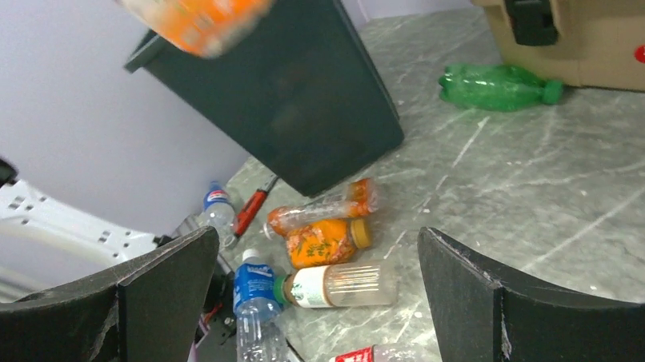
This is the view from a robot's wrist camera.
What is the distance that the fingertips are from the tan toolbox seen at (590, 43), in cm? Answer in JSON. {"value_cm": 42.4}
What is the distance that the fingertips are from the green bottle seen at (502, 88), in cm? Answer in JSON. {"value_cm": 43.8}
